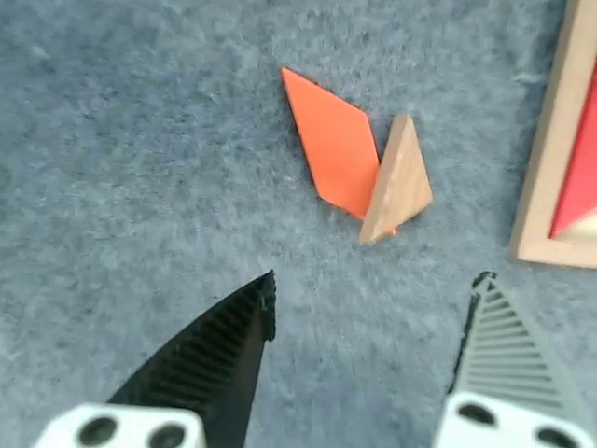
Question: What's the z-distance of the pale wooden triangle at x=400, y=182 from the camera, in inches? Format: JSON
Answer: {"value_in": 5.9}

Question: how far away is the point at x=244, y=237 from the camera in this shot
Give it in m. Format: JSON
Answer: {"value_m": 0.176}

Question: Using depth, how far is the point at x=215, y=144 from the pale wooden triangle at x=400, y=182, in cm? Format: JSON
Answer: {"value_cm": 7.2}

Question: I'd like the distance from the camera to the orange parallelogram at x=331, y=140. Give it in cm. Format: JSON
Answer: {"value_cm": 15.1}

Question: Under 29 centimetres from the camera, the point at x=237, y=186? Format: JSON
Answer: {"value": true}

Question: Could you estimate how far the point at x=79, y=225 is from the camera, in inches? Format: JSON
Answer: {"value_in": 7.1}

